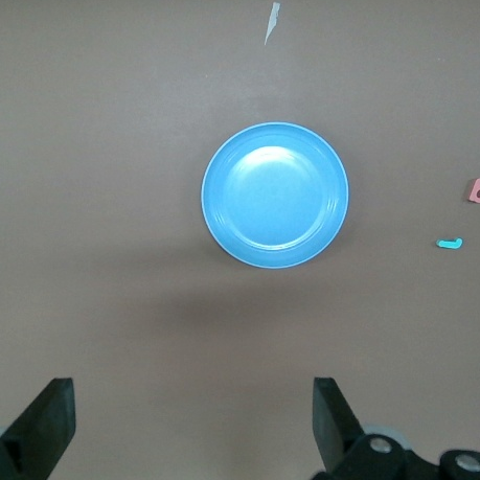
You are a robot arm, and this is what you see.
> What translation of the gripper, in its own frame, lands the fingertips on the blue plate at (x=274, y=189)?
right by 0.084 meters, up by 0.087 meters and forward by 0.405 meters
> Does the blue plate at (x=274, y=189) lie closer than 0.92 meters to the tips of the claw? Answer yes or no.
yes
